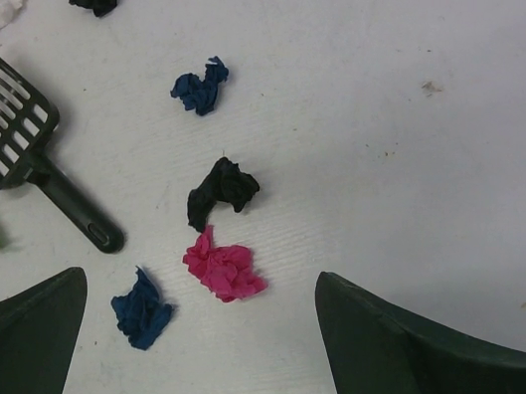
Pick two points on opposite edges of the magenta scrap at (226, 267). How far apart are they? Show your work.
Real span ≈ 5.8 cm
Opposite edges: (197, 240), (256, 294)
Apparent span = √((256 − 197)² + (294 − 240)²) = 80 px
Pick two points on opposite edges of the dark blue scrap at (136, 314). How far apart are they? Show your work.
Real span ≈ 4.0 cm
Opposite edges: (123, 332), (157, 290)
Apparent span = √((157 − 123)² + (332 − 290)²) = 54 px
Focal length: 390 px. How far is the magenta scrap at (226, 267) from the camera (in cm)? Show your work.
Depth = focal length × real span ÷ apparent span = 390 × 5.8 ÷ 80 = 28.3 cm
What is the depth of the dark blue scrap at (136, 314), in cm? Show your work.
Depth = focal length × real span ÷ apparent span = 390 × 4.0 ÷ 54 = 28.9 cm
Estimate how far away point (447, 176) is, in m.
0.24
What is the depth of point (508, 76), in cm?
24.1
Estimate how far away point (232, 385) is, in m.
0.27
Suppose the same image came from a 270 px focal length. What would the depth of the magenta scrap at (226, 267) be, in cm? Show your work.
Depth = focal length × real span ÷ apparent span = 270 × 5.8 ÷ 80 = 19.6 cm
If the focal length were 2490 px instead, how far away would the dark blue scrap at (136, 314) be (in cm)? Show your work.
Depth = focal length × real span ÷ apparent span = 2490 × 4.0 ÷ 54 = 184.4 cm
